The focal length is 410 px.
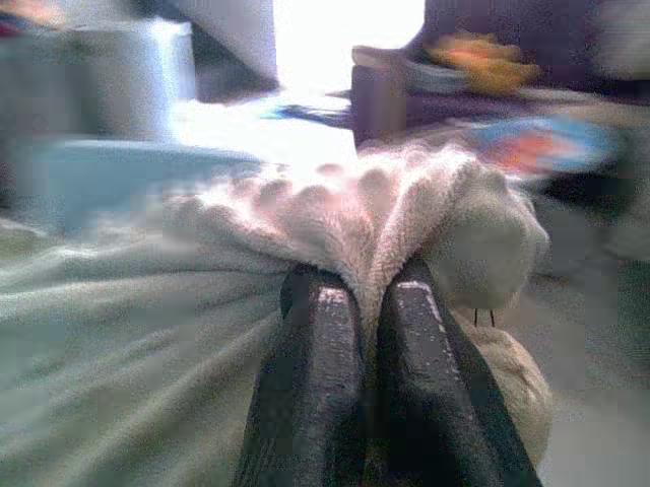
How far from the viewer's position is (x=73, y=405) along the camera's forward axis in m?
0.09

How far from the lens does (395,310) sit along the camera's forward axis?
0.227ft

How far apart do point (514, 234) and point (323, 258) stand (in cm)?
5.8

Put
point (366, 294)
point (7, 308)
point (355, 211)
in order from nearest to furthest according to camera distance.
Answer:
point (366, 294) → point (355, 211) → point (7, 308)

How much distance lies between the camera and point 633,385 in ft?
2.98

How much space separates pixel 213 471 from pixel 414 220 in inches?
2.52

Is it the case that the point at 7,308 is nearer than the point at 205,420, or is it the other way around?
the point at 205,420

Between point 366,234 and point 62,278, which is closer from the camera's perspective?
point 366,234

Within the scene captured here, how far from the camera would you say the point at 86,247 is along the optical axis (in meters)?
0.13

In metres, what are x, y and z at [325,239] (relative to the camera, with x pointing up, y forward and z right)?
(-0.001, 0.085, -0.001)

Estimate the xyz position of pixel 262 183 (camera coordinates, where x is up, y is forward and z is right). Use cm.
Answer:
(1.5, 12.0, -1.9)

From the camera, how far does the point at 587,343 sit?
0.98m

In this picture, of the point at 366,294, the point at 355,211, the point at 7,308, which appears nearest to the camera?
the point at 366,294

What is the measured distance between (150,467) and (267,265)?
48 millimetres

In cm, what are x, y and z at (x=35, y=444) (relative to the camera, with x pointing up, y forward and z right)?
(-4.4, 8.8, -6.2)

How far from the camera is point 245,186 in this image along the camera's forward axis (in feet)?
0.41

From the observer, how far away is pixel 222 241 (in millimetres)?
110

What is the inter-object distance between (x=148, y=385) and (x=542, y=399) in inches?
3.50

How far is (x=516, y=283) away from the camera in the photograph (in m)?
0.12

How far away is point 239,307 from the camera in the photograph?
0.349 ft

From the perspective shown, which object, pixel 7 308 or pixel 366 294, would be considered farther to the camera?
pixel 7 308

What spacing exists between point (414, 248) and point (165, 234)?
0.07 meters

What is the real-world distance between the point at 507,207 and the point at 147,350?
99 millimetres
